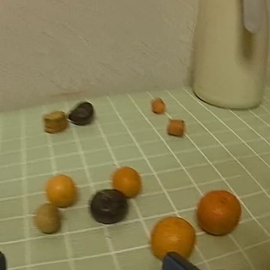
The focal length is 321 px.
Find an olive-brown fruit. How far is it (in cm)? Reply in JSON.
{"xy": [47, 217], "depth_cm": 29.4}
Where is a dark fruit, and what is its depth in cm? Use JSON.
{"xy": [109, 207], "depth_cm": 30.2}
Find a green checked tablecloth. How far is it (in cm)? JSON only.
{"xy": [243, 164], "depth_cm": 37.1}
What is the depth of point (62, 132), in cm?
46.8
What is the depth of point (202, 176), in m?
0.36
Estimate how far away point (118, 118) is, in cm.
48.9
